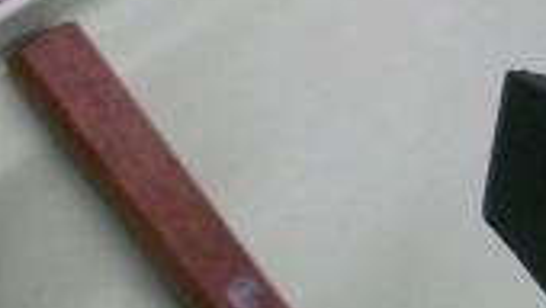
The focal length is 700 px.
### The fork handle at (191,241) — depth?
12.7 centimetres.

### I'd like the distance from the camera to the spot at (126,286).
12.8 centimetres.

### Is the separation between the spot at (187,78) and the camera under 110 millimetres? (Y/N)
N.

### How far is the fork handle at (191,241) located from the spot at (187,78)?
4.0 centimetres.

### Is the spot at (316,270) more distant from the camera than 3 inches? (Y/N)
Y.

